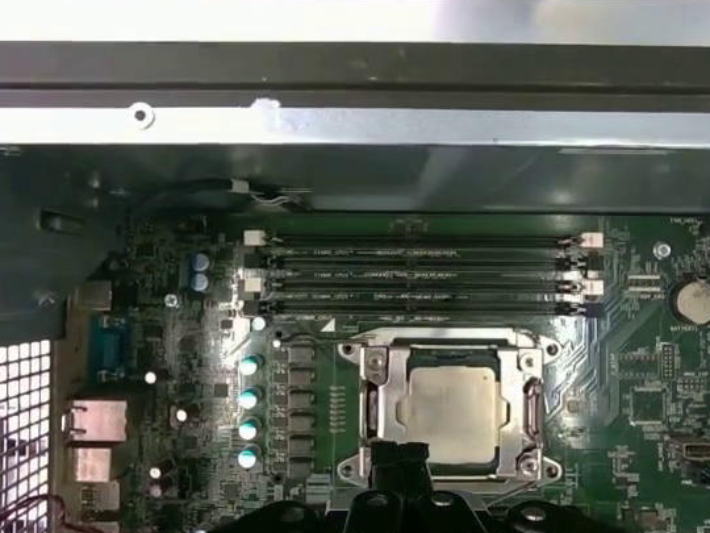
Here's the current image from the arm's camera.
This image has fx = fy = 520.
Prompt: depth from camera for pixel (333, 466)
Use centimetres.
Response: 23.9 centimetres.

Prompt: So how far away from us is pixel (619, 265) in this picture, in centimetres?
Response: 24.0 centimetres.

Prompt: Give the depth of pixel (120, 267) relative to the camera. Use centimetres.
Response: 24.0 centimetres.

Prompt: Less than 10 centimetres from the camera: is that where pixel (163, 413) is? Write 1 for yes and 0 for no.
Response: 0

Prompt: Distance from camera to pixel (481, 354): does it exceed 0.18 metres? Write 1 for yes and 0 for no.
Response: 1

